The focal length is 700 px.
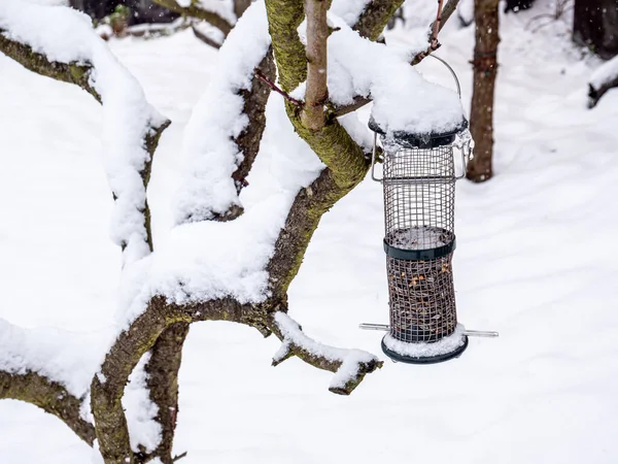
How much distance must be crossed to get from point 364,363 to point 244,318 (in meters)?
0.56

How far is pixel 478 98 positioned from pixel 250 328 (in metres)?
3.47

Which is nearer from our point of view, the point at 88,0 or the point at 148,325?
the point at 148,325

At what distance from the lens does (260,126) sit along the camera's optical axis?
2986 mm

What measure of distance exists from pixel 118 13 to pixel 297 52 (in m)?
14.2

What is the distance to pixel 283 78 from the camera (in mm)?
1823

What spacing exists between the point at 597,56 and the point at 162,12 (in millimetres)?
9760

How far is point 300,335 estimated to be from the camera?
7.61 feet

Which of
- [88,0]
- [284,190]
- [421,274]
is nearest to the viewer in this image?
[284,190]

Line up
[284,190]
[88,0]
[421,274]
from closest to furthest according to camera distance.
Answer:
[284,190] < [421,274] < [88,0]

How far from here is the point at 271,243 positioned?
2428mm

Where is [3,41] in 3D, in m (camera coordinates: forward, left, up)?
(3.12, 1.36, 0.85)

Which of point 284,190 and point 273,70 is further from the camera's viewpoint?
point 273,70

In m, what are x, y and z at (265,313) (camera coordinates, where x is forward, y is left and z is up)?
(2.44, 0.15, -0.29)

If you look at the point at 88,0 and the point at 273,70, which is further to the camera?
the point at 88,0

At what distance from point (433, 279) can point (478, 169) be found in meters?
5.05

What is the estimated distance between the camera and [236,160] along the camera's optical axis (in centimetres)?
293

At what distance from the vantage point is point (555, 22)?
42.7 ft

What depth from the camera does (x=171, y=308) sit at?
257 cm

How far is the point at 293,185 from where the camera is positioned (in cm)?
232

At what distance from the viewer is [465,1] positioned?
13.4 meters

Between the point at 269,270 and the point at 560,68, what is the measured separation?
1048 centimetres

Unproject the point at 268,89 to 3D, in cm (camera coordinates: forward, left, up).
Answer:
(291, 17, 59)
